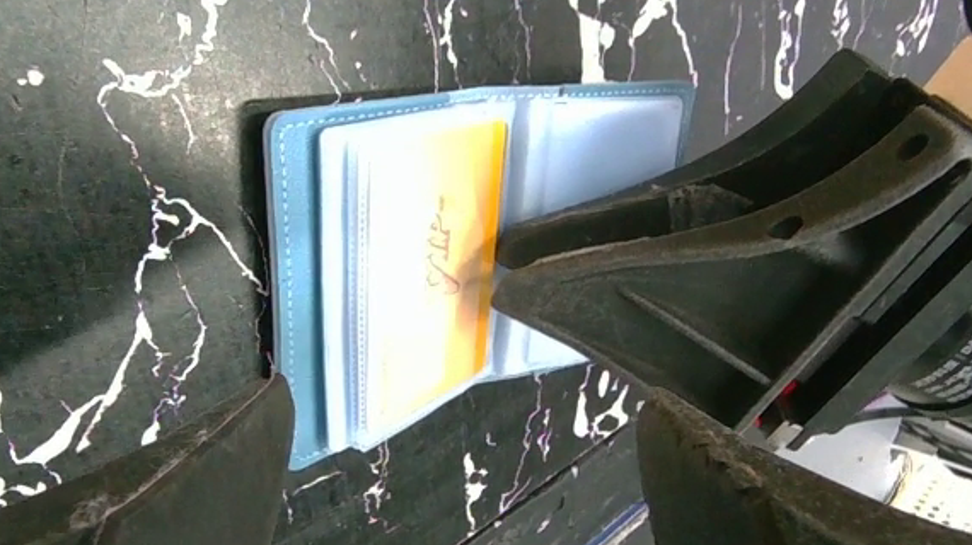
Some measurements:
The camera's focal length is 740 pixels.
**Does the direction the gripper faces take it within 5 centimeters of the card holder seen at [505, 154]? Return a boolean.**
true

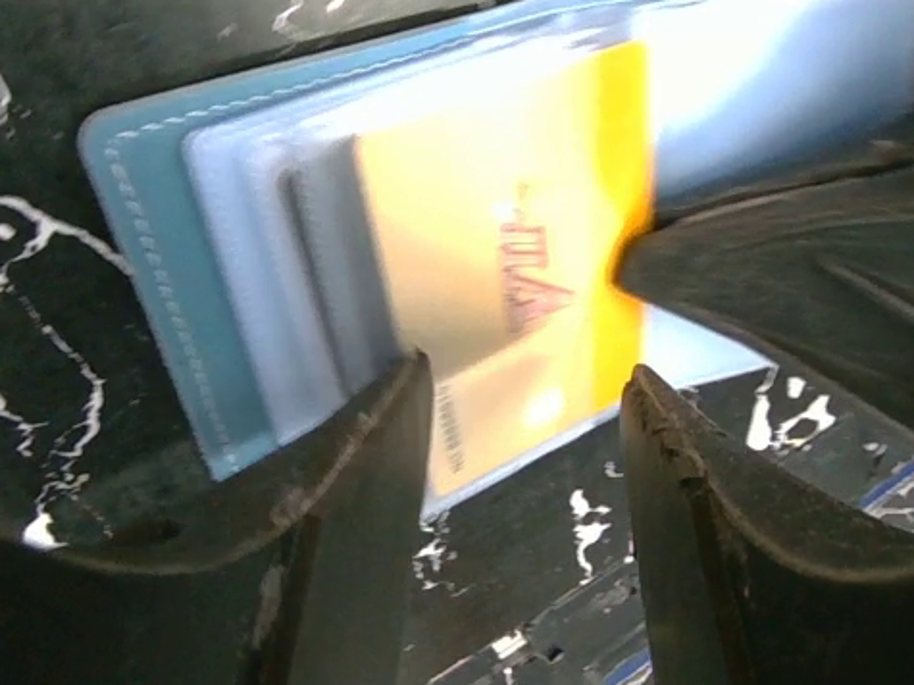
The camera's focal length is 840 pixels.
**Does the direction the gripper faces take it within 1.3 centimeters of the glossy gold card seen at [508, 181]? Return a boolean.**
false

